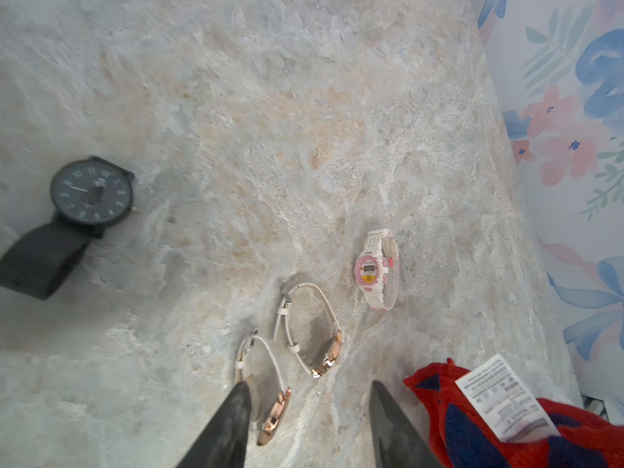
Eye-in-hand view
- Tell which is farther away: pixel (419, 172) or pixel (419, 17).
- Pixel (419, 17).
- Find the distance between pixel (281, 312) and the camera. (Unit: inches)
- 8.0in.
- Tell me how far into the scene pixel (538, 441) sits, measured from the camera. (Unit: inches)
- 6.2in.
- Pixel (200, 204) to pixel (238, 250), how far in inches?
- 1.7in.
